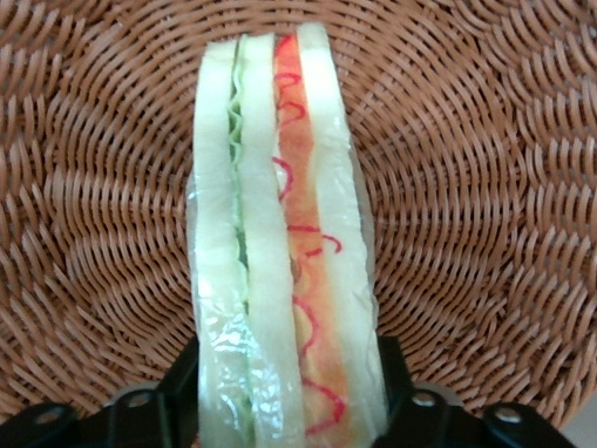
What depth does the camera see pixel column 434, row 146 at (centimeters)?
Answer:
about 19.2 cm
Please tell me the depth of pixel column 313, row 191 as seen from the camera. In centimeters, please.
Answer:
about 14.2 cm
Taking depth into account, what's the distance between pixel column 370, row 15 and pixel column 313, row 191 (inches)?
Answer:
about 3.5 in
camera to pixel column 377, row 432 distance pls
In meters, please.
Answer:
about 0.125 m
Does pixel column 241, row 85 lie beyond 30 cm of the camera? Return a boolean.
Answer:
false
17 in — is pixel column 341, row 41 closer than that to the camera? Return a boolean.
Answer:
true
